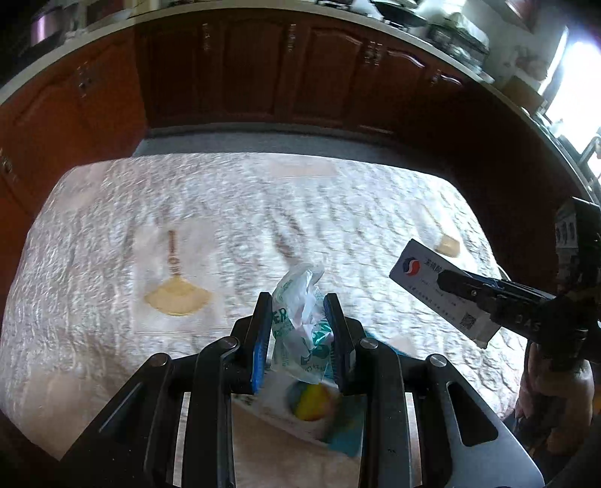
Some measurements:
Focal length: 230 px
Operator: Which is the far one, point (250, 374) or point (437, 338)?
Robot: point (437, 338)
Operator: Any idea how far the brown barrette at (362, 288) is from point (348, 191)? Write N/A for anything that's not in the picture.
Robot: N/A
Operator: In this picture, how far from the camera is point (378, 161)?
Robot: 1.315 m
